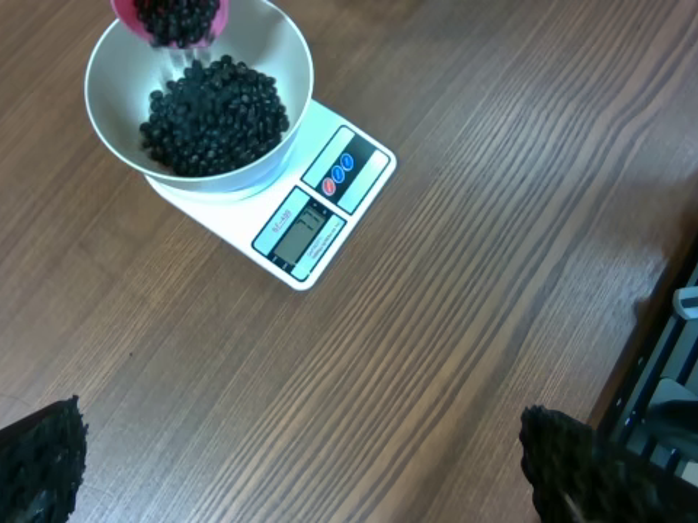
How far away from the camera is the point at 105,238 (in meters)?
0.404

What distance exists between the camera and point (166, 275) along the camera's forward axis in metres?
0.401

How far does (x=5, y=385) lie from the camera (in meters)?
0.367

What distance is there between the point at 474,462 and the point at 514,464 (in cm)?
3.2

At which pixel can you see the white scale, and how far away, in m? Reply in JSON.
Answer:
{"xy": [323, 218], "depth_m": 0.406}

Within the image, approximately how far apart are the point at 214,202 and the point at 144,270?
0.290ft

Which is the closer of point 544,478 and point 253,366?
point 544,478

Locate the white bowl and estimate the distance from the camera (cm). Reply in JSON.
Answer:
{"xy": [109, 134], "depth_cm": 33.1}

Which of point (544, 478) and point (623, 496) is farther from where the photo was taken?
point (544, 478)

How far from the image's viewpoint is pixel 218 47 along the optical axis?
15.88 inches

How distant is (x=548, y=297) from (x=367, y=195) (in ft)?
0.600

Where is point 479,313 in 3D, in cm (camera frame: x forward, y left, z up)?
(41.8, -11.2, -4.5)

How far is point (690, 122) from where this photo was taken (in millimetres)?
483

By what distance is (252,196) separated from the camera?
15.70 inches

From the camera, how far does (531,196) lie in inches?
17.69

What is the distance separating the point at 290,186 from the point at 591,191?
0.281 metres

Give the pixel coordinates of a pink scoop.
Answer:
(175, 18)

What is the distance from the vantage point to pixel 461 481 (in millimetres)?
383

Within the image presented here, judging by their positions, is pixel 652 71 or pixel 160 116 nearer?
pixel 160 116

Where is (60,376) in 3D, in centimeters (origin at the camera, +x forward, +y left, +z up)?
(37.3, 24.0, -9.6)
